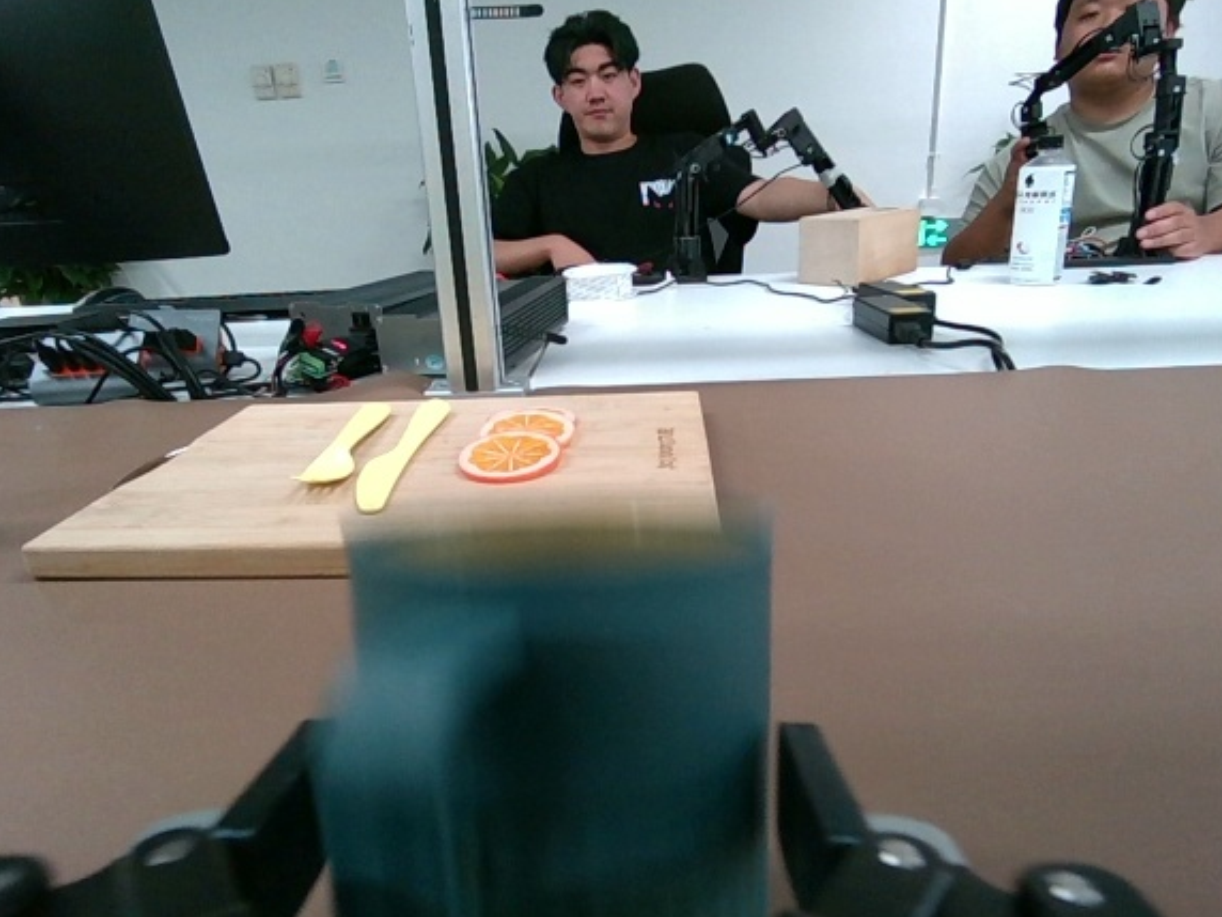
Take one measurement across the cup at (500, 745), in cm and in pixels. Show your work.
Actual size ≈ 7.0 cm
Edge pixels: (319, 745), (763, 745)
Apparent size = 763 − 319 = 444 px
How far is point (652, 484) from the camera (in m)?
0.427
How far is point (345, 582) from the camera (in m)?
0.370
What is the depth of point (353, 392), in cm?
66.6
